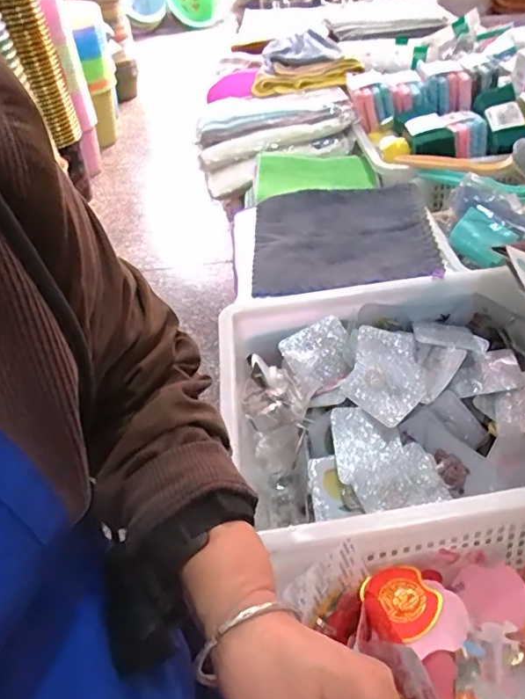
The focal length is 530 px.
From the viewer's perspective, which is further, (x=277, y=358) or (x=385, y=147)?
(x=385, y=147)

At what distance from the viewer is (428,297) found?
2.150 ft

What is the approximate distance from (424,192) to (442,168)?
0.203 feet

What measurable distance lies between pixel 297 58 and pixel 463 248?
74.6cm

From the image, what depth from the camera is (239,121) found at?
3.415 feet

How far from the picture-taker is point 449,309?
66.7cm

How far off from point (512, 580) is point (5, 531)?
1.378 feet

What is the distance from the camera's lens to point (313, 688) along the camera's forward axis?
0.757ft

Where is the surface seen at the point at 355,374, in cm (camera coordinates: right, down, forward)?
(10.8, 2.8, 60.0)

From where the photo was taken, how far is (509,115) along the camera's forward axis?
876 millimetres

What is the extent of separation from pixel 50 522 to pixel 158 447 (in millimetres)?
110

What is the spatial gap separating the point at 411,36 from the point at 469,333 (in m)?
1.10

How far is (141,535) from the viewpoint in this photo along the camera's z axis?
1.006 feet

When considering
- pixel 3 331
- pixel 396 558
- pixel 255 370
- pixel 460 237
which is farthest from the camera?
pixel 460 237

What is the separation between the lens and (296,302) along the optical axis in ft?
2.17

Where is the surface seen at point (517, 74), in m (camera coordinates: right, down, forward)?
(0.532, -0.574, 1.059)

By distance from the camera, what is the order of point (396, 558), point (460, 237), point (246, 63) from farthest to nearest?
point (246, 63) → point (460, 237) → point (396, 558)

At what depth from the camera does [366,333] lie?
61.0 centimetres

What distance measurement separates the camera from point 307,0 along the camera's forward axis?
6.885 feet

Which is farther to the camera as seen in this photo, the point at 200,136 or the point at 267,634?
the point at 200,136

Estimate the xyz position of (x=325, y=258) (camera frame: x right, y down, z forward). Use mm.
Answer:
(92, -130, 747)

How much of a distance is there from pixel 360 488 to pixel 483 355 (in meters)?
0.23

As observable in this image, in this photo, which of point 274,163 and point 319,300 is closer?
point 319,300
